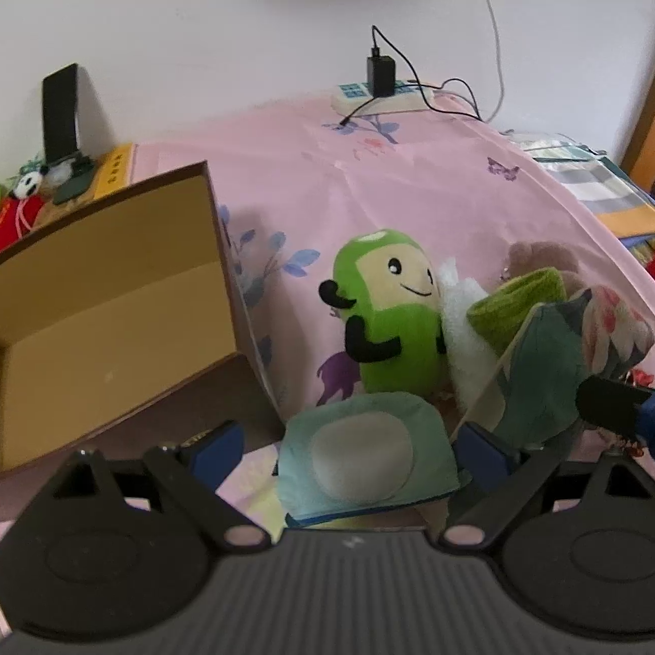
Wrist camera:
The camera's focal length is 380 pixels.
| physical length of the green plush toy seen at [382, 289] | 115 millimeters |
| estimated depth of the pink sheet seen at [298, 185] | 364 millimeters |
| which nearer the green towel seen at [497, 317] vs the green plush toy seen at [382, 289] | The green towel |
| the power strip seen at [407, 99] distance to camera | 481 millimeters |
